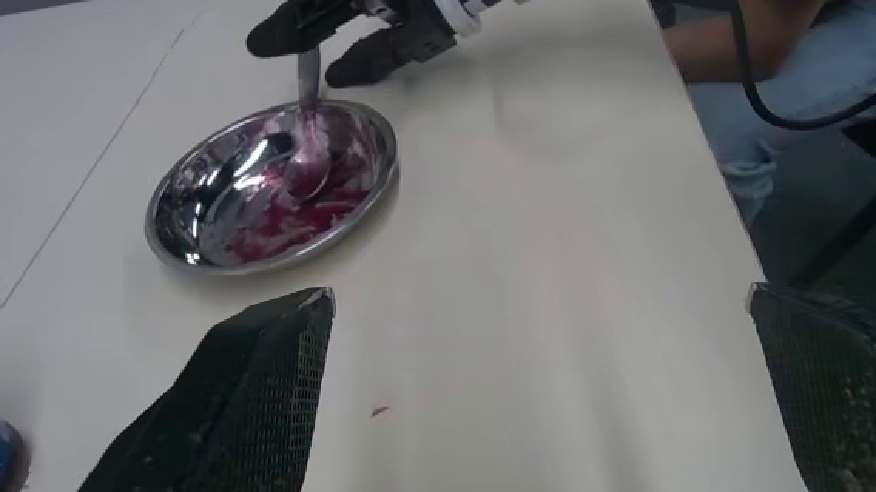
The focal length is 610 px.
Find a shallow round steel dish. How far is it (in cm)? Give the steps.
Position in the image: (224, 215)
Endpoints: (146, 237), (395, 143)
Span in the image = √((395 - 146)² + (237 - 143)²) = 266 px
True span ≈ 13.8 cm
Distance from the camera = focal length · true span / span in the image = 610 · 13.8 / 266 = 31.6 cm
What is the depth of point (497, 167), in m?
0.34
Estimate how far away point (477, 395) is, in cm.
24.3
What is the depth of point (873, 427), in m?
0.07
